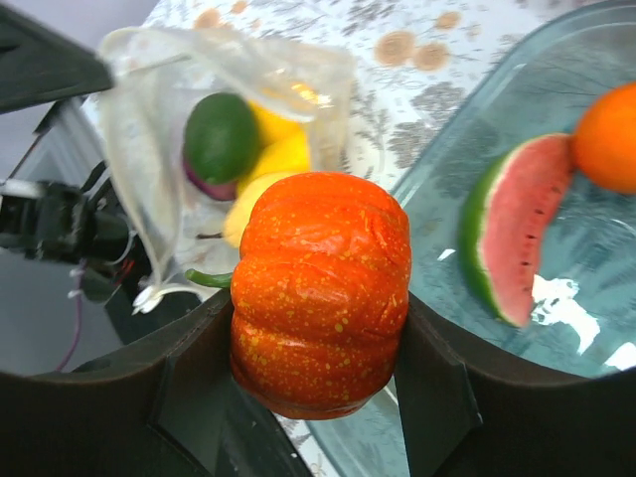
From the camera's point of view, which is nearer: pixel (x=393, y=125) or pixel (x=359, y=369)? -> Pixel (x=359, y=369)
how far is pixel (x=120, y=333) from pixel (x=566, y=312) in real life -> 479 mm
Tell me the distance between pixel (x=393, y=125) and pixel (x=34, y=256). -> 379 mm
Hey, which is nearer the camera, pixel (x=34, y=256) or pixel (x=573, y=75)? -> Pixel (x=573, y=75)
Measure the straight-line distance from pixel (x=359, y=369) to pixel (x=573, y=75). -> 337 mm
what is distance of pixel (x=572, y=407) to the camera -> 44 mm
